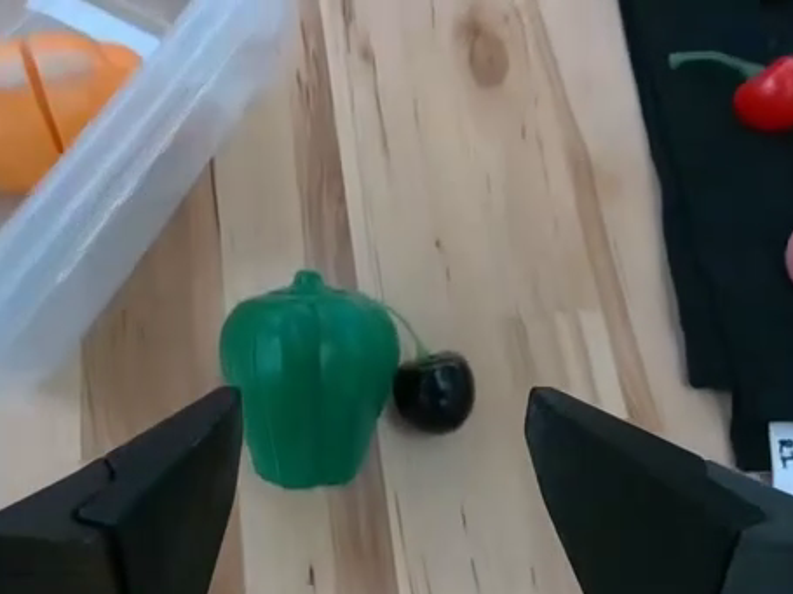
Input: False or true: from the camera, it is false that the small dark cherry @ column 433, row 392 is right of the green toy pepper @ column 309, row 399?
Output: False
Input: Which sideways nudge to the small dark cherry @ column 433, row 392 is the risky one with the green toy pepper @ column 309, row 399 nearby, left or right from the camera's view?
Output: Left
